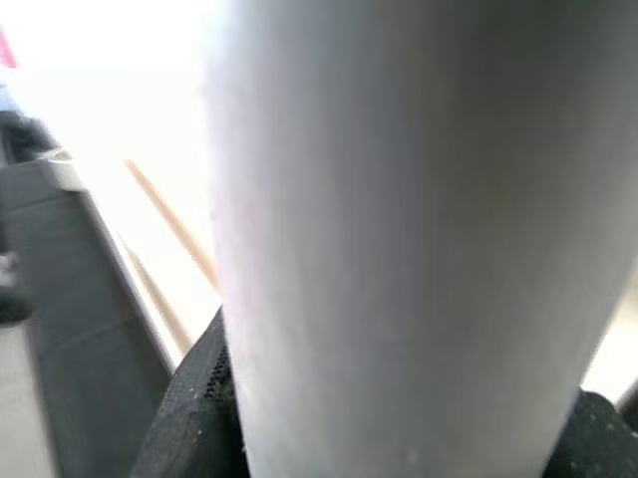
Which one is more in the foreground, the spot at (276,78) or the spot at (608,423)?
The spot at (276,78).
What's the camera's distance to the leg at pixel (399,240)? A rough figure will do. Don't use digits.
Five centimetres.
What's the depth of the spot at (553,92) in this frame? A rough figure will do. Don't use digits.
Four centimetres.
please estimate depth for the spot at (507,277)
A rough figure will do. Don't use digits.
Five centimetres.
